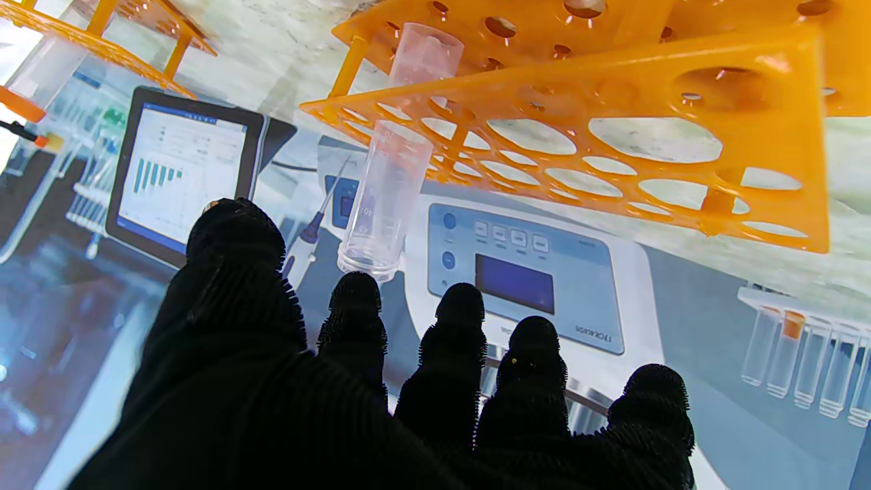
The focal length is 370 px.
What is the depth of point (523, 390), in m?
0.109
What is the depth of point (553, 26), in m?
0.130
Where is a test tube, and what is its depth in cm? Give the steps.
Pixel: (766, 327)
Opposite edges: (751, 384), (771, 311)
Span in the image = sqrt((771 - 751)**2 + (384 - 311)**2) = 76 px
Actual span ~ 11.8 cm
Distance = focal length * actual span / span in the image = 370 * 11.8 / 76 = 57.4 cm
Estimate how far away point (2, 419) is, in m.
0.773
